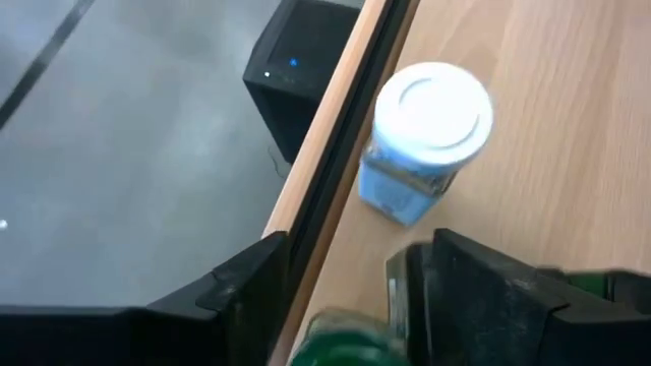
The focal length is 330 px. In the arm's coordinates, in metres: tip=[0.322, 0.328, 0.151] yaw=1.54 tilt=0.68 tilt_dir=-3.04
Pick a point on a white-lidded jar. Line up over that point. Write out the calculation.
White-lidded jar: pixel (432, 122)
Where the gripper would land: (362, 268)
Error right in the picture ≈ 0.029 m
Error up in the picture ≈ 0.043 m
Picture right, in the arm's axes = (cos(yaw), sin(yaw)) = (cos(1.54), sin(1.54)) = (0.031, 1.000)
Picture up, in the arm's axes = (-sin(yaw), cos(yaw)) = (-1.000, 0.031)
Move = error right × picture right + error up × picture up = 0.029 × (0.031, 1.000) + 0.043 × (-1.000, 0.031) = (-0.042, 0.030) m
Goal = tip + move = (0.322, 0.328) + (-0.042, 0.030) = (0.280, 0.358) m
Length of the move = √((-0.042)² + 0.030²) = 0.052 m
Lined up already (within 0.02 m)? 0.052 ≥ 0.02, so no
